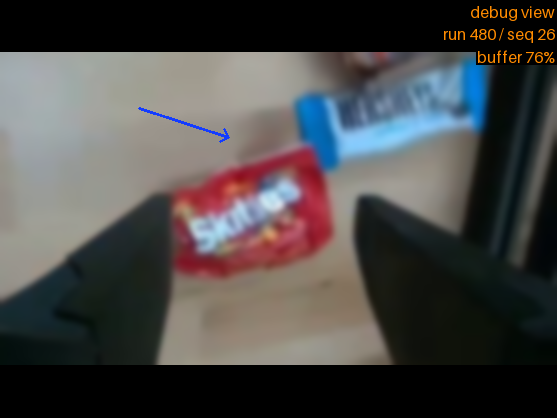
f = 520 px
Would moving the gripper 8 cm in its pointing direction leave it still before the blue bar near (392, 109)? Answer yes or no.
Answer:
Yes
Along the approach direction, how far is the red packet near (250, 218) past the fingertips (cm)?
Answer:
The approach depth from the fingertips to the red packet near (250, 218) is about 10 cm.
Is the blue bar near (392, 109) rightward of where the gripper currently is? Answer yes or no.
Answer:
Yes
